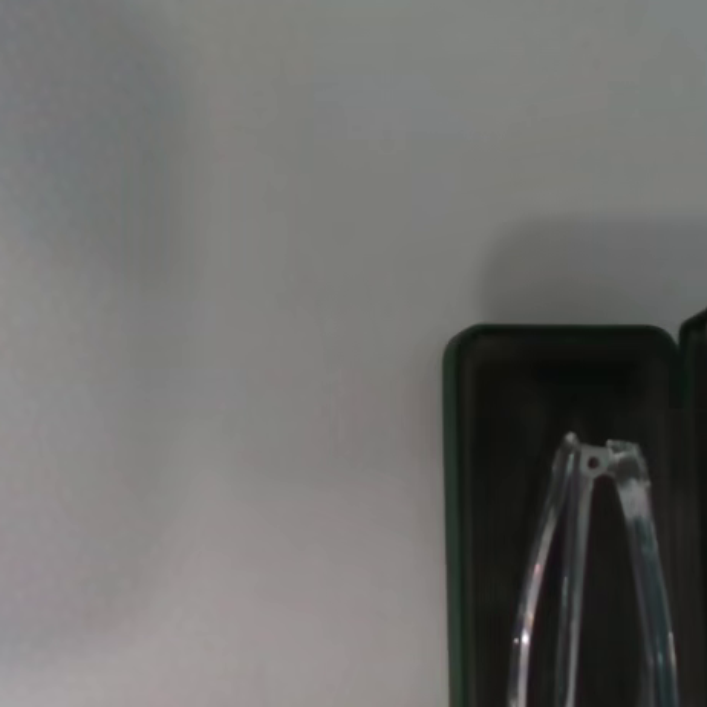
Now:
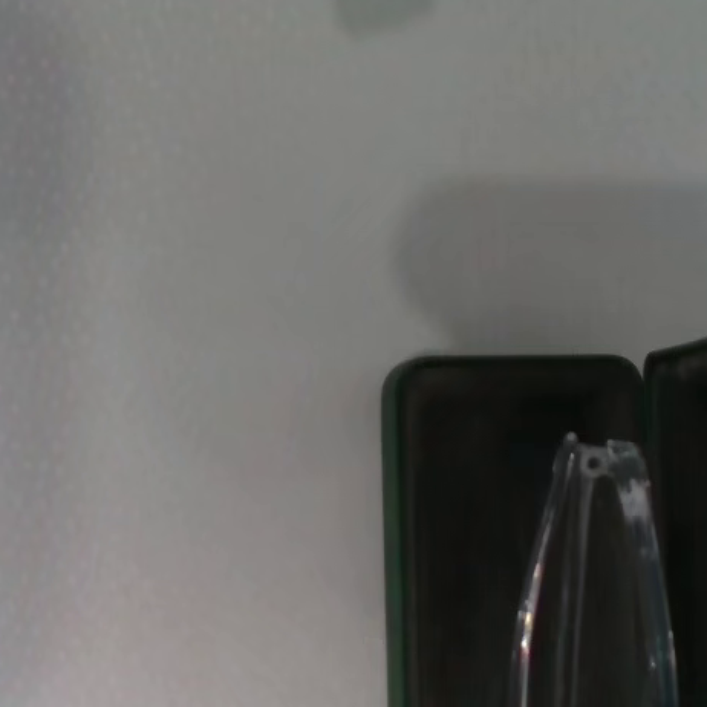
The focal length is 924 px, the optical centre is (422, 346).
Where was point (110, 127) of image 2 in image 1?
[211, 126]
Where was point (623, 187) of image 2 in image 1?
[664, 177]
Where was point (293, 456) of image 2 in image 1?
[364, 413]
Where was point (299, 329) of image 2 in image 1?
[370, 302]
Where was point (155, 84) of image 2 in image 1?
[249, 89]
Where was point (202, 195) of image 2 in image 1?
[288, 184]
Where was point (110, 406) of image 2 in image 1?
[209, 365]
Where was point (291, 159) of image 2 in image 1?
[365, 153]
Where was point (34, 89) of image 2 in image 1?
[148, 94]
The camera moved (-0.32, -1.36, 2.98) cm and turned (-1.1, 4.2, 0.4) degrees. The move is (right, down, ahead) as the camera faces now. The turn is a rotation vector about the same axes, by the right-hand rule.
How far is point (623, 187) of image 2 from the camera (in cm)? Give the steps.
In image 1: (664, 177)
Lens distortion: small
Corrected for the turn = (664, 177) rotated by (1.1, -4.2, -0.4) degrees = (592, 160)
Shift in x = 592 - 623 = -31 px
Pixels from centre = 592 - 422 = 170 px
Depth = (focal length * move right - pixels from centre * move ahead) / shift = (924 * (-0.32) - 170 * 2.98) / (-31) = (-295.68 - 506.6) / (-31) = -802.28 / (-31) = 25.9 cm
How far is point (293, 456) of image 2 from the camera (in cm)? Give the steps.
In image 1: (364, 413)
Lens distortion: small
Corrected for the turn = (364, 413) rotated by (1.1, -4.2, -0.4) degrees = (296, 396)
Shift in y = 396 - 456 = -60 px
Pixels from centre = 396 - 346 = 50 px
Depth = (focal length * move down - pixels from centre * move ahead) / shift = (924 * (-1.36) - 50 * 2.98) / (-60) = (-1256.64 - 149) / (-60) = -1405.64 / (-60) = 23.4 cm
